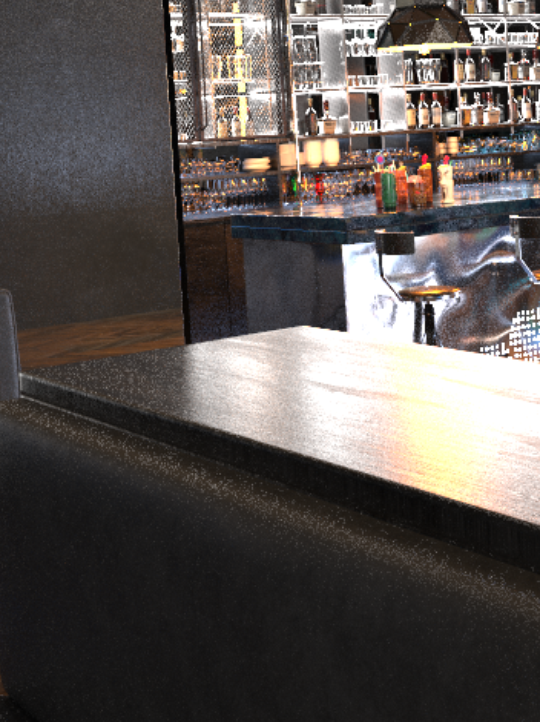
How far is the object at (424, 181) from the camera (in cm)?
777.8
